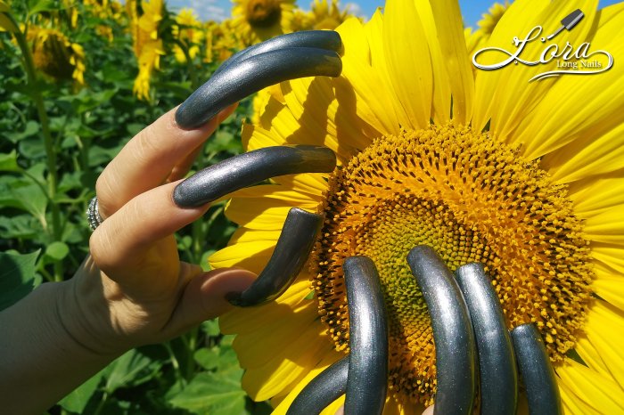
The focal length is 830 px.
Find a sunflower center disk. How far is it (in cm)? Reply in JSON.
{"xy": [462, 230], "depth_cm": 37.4}
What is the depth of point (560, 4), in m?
0.345
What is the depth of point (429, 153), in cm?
38.4
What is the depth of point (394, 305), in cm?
38.0
